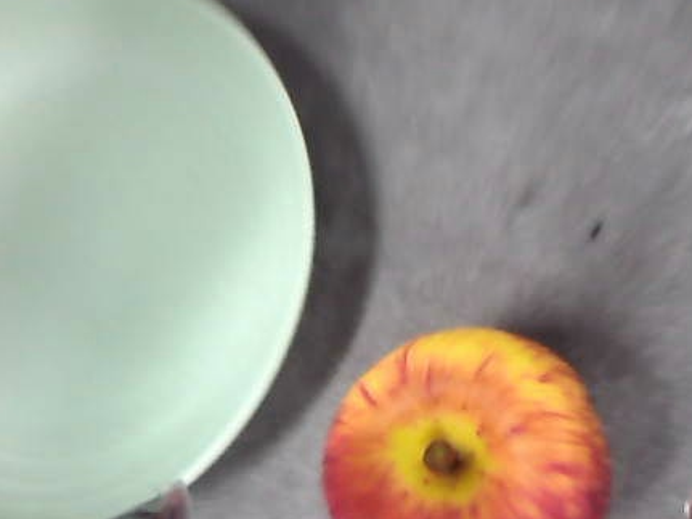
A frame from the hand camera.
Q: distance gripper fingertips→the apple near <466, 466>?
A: 3.0 centimeters
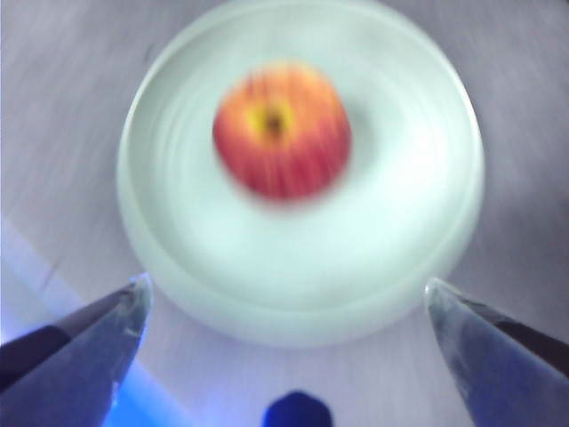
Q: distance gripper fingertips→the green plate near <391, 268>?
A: 11.0 centimeters
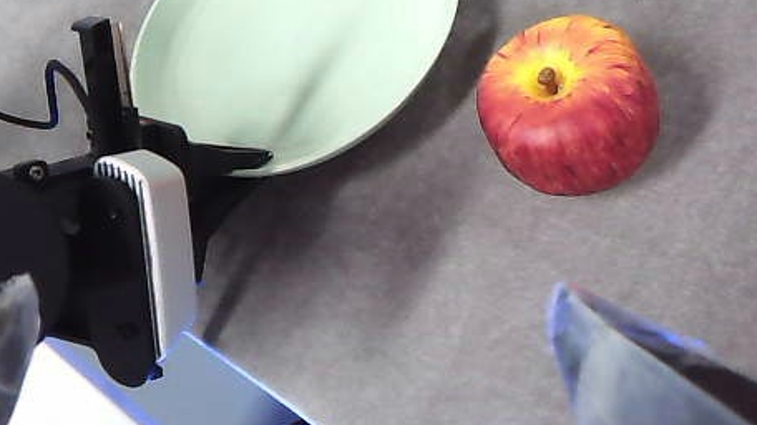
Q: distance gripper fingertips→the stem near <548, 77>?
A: 20.6 centimeters
